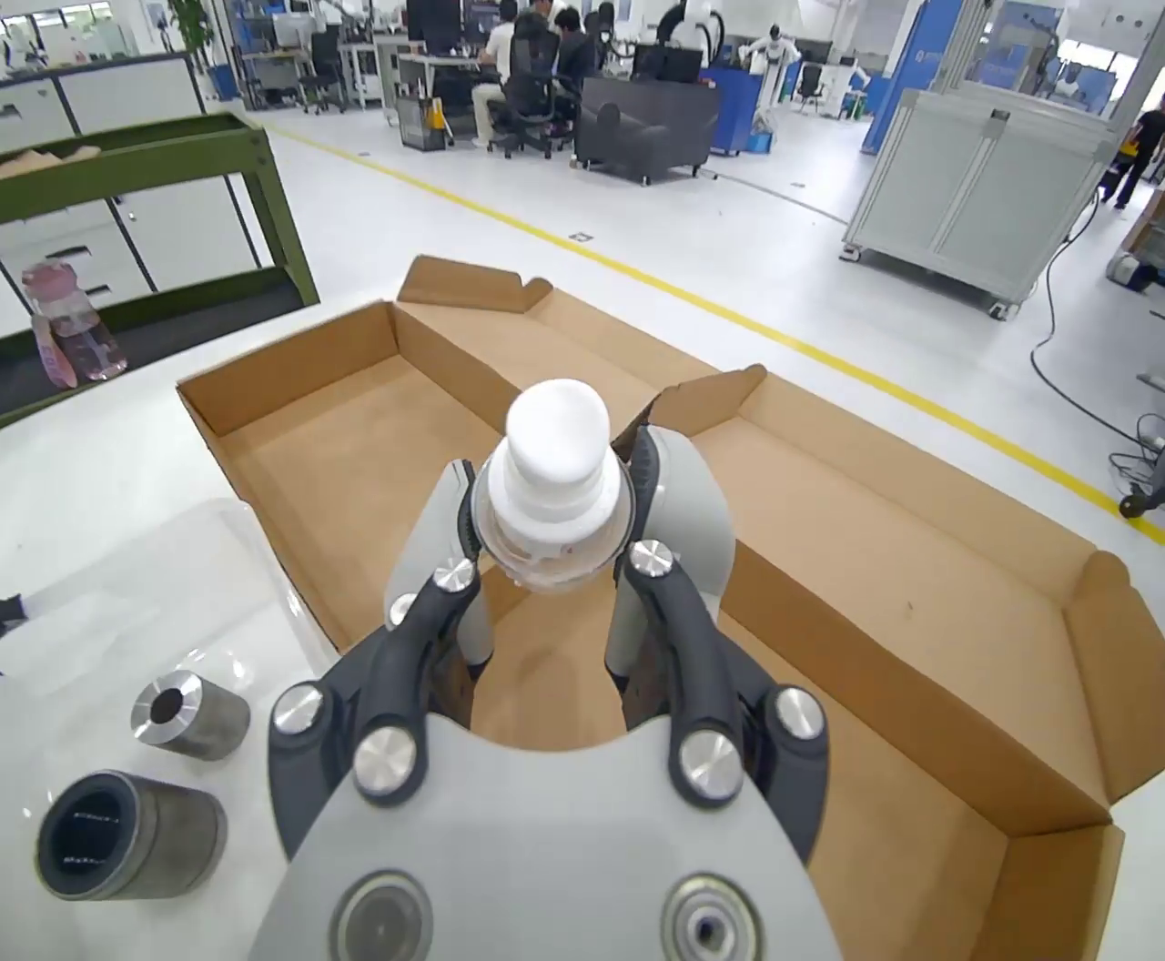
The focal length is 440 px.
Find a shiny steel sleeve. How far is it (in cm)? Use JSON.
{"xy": [189, 713], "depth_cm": 21.5}
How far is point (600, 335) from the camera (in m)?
0.56
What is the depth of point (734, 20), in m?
4.53
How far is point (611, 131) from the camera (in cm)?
329.0
